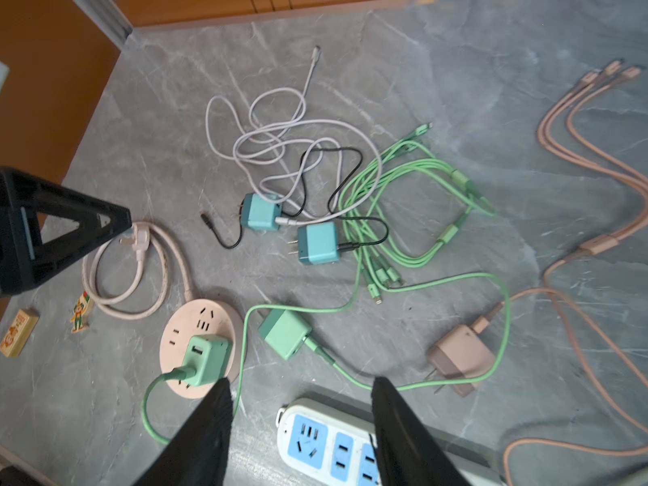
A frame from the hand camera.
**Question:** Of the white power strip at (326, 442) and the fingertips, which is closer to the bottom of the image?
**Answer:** the white power strip at (326, 442)

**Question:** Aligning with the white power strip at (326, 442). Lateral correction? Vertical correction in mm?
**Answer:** 25mm to the right, then 186mm down

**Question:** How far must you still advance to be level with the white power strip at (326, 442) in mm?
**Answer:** 83mm

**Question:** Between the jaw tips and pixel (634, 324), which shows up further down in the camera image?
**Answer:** the jaw tips

